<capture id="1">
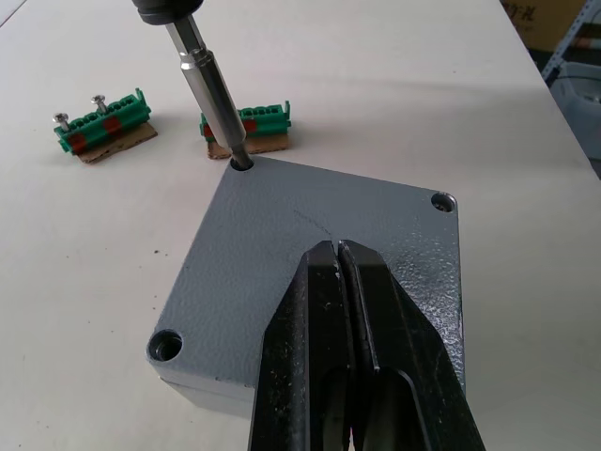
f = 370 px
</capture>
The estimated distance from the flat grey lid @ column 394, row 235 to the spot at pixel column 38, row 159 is 195 mm.
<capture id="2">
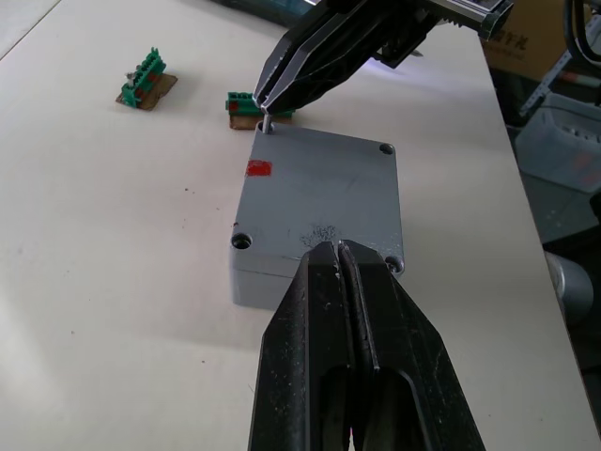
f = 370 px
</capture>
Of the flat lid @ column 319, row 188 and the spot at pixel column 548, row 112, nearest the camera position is the flat lid @ column 319, row 188.
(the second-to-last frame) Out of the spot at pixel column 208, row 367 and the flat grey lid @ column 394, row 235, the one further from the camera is the flat grey lid @ column 394, row 235.
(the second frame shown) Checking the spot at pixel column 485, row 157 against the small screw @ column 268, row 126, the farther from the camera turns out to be the spot at pixel column 485, row 157.
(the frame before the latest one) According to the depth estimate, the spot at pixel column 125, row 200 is 184 mm from the camera.
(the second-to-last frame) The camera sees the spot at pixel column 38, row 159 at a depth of 197 mm.
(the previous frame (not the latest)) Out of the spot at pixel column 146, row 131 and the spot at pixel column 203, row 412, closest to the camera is the spot at pixel column 203, row 412.
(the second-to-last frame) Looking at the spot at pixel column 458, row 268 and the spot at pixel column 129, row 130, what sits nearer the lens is the spot at pixel column 458, row 268.
